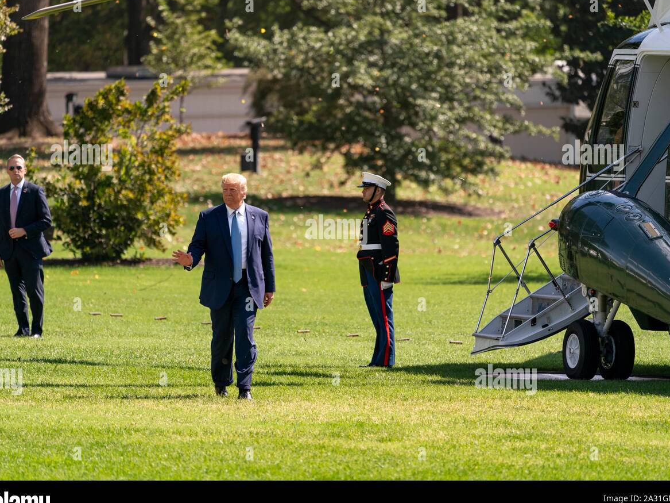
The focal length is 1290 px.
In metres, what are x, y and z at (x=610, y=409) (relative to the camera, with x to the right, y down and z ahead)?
(2.25, 1.29, 10.57)

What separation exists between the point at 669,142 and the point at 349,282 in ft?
45.1

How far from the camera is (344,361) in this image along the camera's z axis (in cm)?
1439

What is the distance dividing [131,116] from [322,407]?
16.3 meters

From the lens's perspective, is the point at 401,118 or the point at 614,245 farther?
the point at 401,118

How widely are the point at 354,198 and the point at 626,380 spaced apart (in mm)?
25812

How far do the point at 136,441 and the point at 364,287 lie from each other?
17.6ft

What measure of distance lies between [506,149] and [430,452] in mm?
29079

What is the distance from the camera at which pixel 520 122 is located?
38.1 meters

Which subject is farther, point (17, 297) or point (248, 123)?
point (248, 123)

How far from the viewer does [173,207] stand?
26586 mm

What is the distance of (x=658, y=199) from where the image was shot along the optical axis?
13499mm

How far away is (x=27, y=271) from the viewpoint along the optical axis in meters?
15.4

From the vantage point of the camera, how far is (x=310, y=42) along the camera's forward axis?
35.8 meters

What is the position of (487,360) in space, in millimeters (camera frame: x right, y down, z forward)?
(1765, 1254, 14954)

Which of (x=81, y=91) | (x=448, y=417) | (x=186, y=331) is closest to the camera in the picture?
(x=448, y=417)

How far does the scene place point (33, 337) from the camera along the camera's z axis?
1545cm

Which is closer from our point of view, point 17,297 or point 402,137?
point 17,297

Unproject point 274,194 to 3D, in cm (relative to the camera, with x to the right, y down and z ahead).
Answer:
(-179, -167, 3804)

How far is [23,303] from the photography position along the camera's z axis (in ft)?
50.8

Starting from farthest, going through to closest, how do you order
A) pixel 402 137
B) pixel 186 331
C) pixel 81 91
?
1. pixel 81 91
2. pixel 402 137
3. pixel 186 331

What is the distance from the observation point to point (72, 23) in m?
57.8
